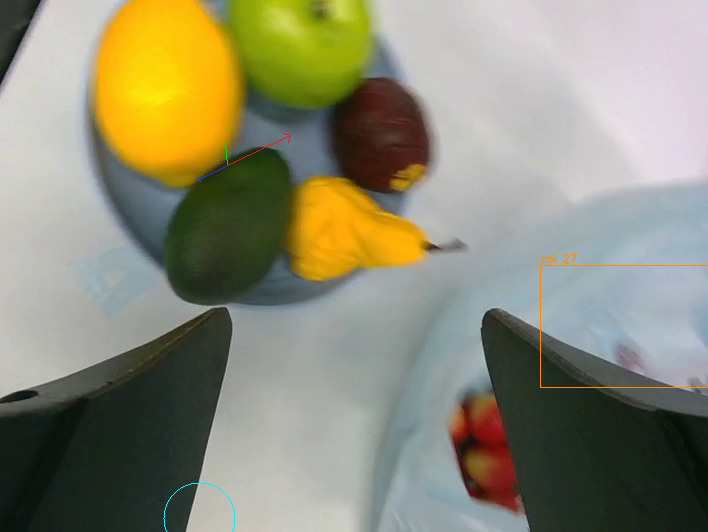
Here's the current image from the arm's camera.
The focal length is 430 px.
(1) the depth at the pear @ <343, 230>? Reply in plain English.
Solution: It's about 233 millimetres away.
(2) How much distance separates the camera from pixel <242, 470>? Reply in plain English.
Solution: Around 303 millimetres.
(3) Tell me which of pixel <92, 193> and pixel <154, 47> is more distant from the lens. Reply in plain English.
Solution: That would be pixel <92, 193>.
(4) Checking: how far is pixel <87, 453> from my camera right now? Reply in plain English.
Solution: It's 74 millimetres away.
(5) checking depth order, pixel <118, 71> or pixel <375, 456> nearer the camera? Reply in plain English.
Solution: Pixel <118, 71> is the nearer one.
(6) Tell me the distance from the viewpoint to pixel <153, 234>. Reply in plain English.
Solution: The depth is 243 millimetres.
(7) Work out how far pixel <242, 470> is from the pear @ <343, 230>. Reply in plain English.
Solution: Around 190 millimetres.
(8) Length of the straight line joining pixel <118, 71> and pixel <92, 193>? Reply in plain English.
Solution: Roughly 75 millimetres in a straight line.
